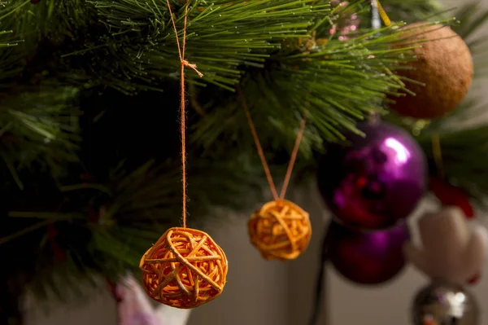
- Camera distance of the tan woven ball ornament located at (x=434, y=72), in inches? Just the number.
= 16.4
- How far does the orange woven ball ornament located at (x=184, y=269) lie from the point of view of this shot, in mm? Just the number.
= 326
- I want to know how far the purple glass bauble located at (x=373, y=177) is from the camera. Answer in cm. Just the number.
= 47.2
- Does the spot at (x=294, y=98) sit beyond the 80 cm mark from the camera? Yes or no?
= No.
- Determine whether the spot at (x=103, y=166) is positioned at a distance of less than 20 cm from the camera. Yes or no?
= No.
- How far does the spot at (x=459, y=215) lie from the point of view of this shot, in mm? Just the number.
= 570
